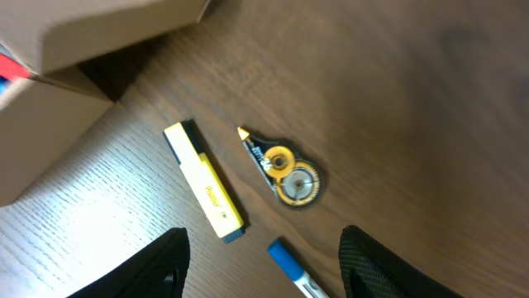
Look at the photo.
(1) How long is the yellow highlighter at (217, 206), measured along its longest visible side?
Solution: Roughly 11.4 cm
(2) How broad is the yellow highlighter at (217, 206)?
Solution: Roughly 2.5 cm
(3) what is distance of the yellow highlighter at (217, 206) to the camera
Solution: Roughly 23.8 cm
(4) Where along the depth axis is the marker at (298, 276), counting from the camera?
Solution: Roughly 24.5 cm
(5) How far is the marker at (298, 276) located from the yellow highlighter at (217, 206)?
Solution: Roughly 9.8 cm
